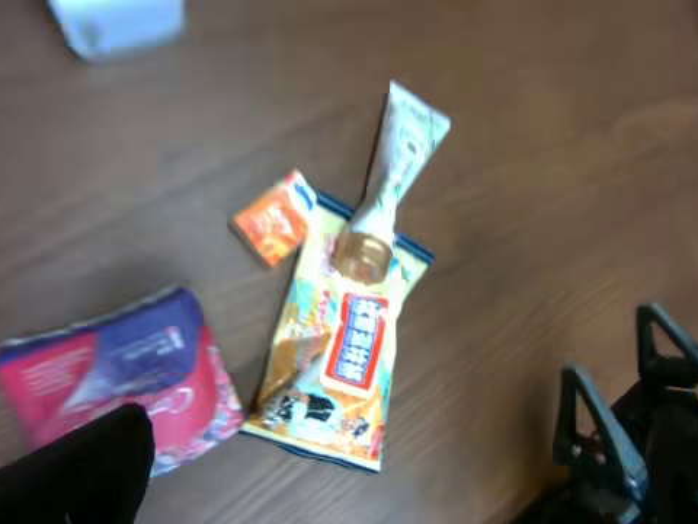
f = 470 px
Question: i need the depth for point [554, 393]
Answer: 54.3 cm

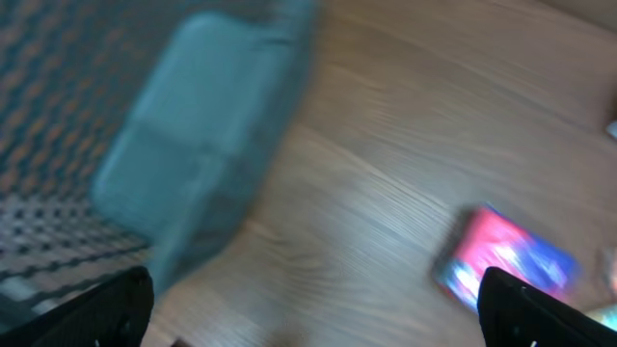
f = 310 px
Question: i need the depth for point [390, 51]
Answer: 50.5 cm

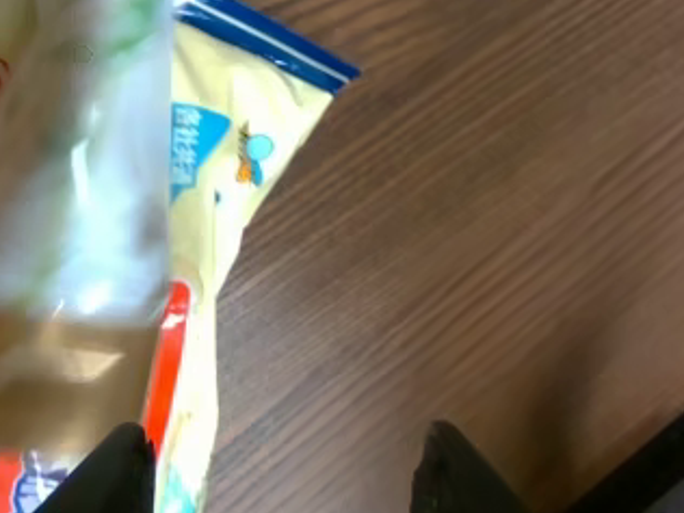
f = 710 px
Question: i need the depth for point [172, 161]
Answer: 17.5 cm

